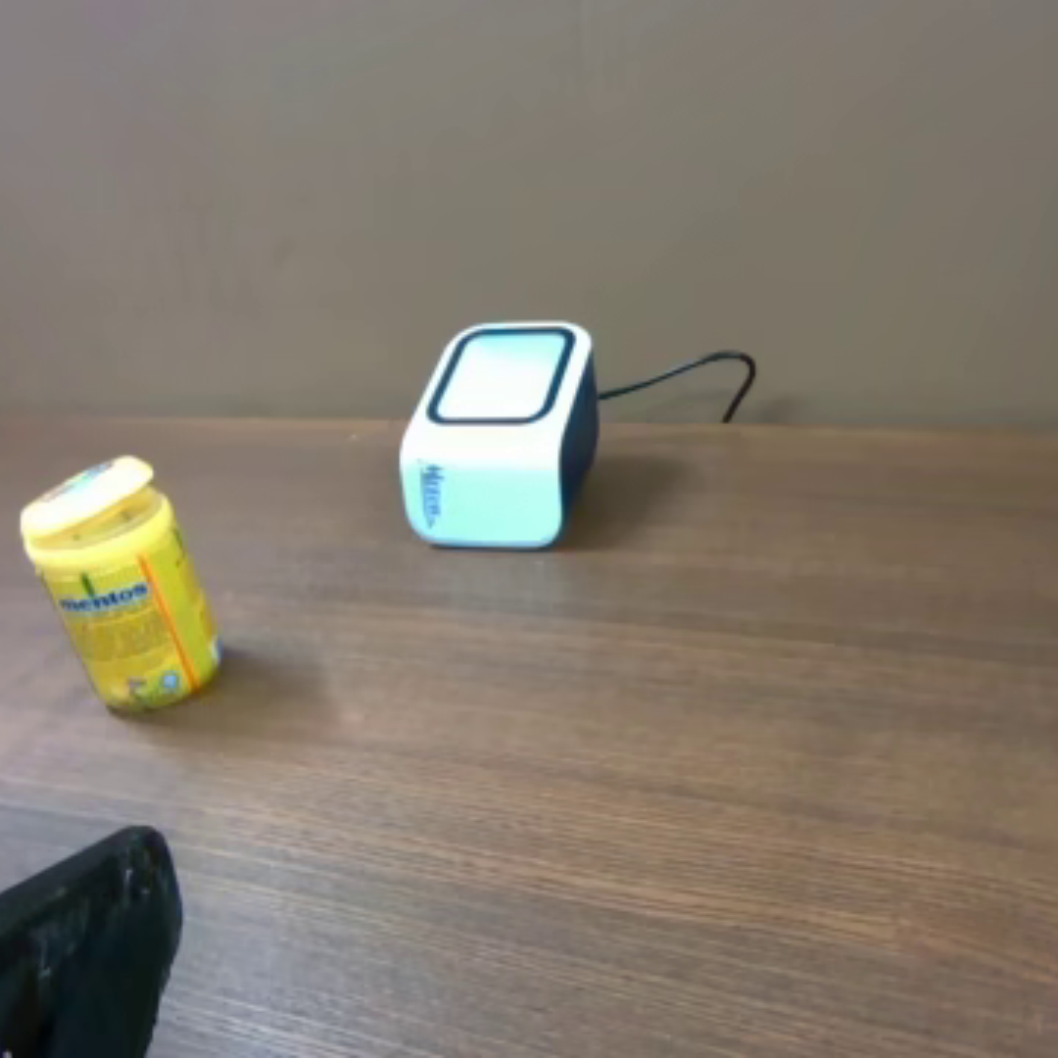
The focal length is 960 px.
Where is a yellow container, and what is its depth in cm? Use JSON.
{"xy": [101, 533], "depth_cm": 38.3}
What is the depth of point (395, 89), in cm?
59.9
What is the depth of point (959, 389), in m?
0.599
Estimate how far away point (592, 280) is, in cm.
62.8
